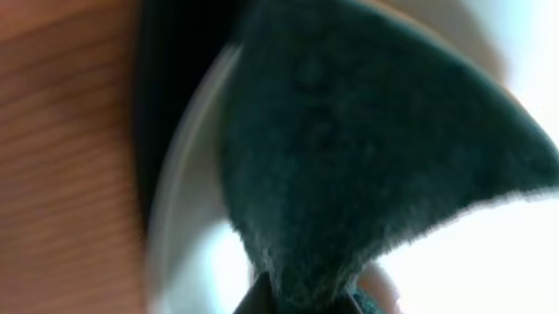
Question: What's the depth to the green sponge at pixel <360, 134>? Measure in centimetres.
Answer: Depth: 9.8 cm.

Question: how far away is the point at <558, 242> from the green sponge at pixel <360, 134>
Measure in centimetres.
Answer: Around 6.5 cm.

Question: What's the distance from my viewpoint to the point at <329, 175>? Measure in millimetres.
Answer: The camera is 96 mm from the point at <329, 175>.

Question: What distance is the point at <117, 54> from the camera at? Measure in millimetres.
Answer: Somewhere near 114 mm.

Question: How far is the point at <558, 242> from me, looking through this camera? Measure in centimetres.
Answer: It's 11.1 cm away.

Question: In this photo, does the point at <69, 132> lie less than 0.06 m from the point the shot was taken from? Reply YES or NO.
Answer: NO

